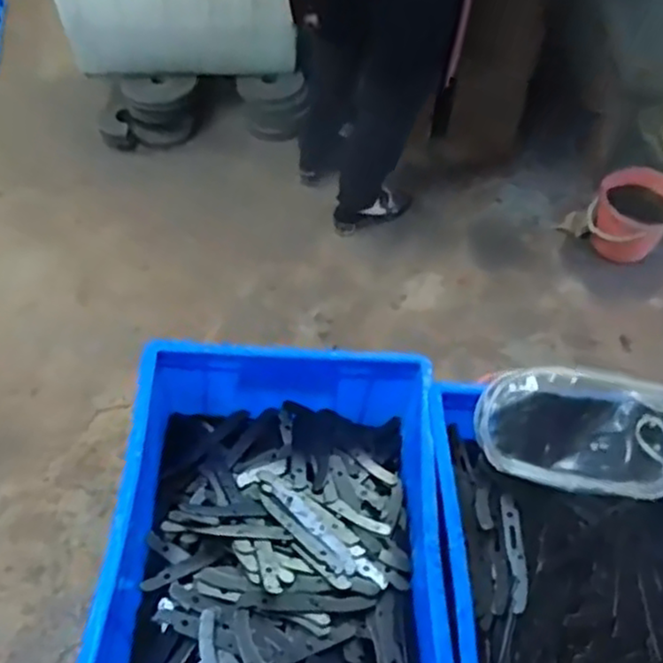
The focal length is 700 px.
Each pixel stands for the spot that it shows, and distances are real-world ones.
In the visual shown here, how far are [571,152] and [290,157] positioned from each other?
2.706 ft

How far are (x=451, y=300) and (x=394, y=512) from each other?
117.3 centimetres

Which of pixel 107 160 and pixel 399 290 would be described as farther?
pixel 107 160

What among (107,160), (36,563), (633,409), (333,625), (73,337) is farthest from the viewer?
(107,160)

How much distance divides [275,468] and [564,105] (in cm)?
171.2

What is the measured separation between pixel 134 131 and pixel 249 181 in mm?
398

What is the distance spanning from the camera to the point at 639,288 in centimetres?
189.2

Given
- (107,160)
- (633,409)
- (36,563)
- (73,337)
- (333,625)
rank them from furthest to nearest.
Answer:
(107,160) → (73,337) → (36,563) → (633,409) → (333,625)

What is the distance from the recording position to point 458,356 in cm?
173.0

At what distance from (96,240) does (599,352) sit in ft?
4.20

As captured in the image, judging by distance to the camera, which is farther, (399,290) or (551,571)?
(399,290)

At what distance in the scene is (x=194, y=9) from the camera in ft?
6.28

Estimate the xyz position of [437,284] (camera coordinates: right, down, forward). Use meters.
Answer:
(0.278, -0.118, 1.837)

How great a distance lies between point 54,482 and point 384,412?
2.797ft

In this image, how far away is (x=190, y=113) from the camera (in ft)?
6.99

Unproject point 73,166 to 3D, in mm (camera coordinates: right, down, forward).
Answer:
(-718, -453, 2032)

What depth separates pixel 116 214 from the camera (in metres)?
1.91

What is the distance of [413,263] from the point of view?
1.86 meters

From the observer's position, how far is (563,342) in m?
1.68

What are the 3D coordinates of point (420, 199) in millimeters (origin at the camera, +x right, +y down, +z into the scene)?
(248, -359, 1977)

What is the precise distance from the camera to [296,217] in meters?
1.88

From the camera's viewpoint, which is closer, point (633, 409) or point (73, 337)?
point (633, 409)

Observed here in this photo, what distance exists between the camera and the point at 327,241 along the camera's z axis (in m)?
1.86
